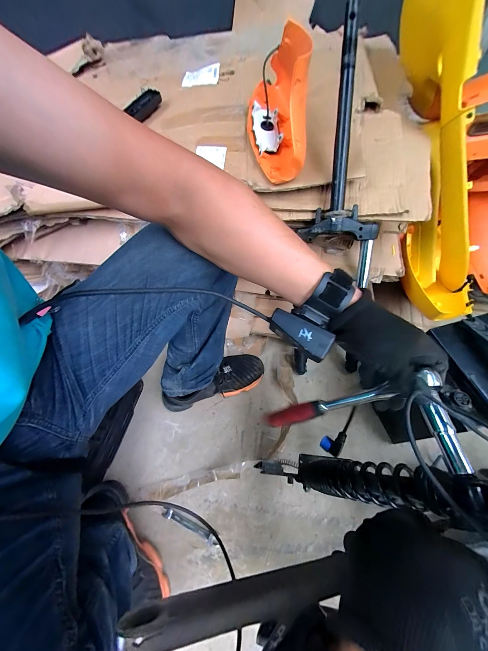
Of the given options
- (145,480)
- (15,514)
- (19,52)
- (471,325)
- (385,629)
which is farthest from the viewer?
(145,480)

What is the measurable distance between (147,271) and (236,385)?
37.9 cm

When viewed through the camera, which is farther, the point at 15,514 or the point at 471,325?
the point at 471,325

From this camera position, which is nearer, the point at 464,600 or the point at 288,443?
the point at 464,600

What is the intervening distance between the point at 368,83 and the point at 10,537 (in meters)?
0.876

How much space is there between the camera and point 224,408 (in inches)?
23.97

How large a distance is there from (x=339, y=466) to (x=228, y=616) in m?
0.266

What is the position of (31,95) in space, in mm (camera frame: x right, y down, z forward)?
(-129, -139, 143)

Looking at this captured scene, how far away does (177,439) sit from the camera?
1.933ft

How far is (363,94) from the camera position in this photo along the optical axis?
0.505 m

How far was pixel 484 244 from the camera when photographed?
64.3 cm

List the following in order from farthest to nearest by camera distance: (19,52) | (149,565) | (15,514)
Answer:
(149,565)
(15,514)
(19,52)

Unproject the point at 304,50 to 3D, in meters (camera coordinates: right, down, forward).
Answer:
(0.100, -0.455, 0.390)

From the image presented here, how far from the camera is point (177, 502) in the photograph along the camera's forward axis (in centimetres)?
51.7

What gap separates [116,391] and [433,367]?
439 mm

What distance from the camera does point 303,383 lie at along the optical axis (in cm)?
63.0

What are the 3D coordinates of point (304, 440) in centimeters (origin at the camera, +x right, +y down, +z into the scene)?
(14.4, 27.3, 56.0)

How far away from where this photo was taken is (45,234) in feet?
2.007

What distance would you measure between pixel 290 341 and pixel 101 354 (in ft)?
0.875

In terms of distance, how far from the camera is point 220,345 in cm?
51.5

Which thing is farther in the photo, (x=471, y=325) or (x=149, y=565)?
(x=149, y=565)

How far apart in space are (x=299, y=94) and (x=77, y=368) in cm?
58.0

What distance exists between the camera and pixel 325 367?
646 millimetres
